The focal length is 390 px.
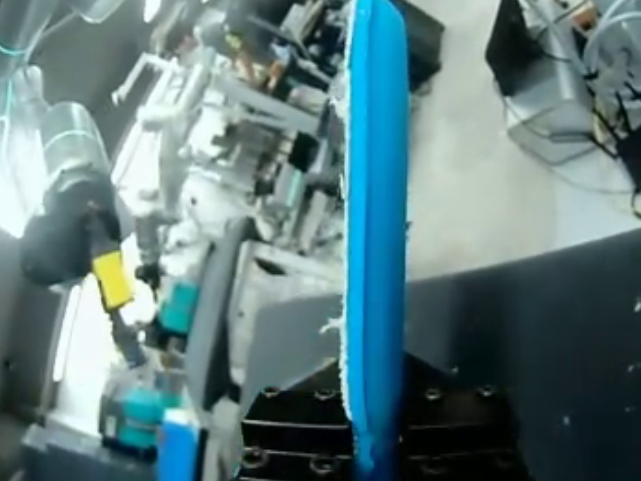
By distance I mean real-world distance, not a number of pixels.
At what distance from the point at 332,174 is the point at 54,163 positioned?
2.081 metres

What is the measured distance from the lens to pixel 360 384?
79mm

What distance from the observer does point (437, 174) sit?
1656 mm

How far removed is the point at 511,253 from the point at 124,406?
1.881 m

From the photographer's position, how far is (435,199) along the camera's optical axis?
1.603 metres

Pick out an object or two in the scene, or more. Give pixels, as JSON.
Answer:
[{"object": "insole", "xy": [376, 227]}]

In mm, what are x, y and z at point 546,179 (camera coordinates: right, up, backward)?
(690, 183, -1046)

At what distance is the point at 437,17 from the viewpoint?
218.3cm

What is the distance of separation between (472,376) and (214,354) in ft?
3.888

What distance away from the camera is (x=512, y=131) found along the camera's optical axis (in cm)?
85.9

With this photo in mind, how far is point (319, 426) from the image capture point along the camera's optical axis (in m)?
0.078

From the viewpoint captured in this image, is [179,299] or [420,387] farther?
[179,299]

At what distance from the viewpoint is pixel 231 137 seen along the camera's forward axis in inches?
162.33

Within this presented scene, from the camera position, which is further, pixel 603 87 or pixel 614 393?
pixel 603 87

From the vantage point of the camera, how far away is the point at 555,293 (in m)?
0.179

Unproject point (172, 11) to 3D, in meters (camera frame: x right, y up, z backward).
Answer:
(-2.186, 3.087, -4.474)

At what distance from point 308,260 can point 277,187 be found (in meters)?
1.992

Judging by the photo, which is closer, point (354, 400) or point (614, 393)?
point (354, 400)
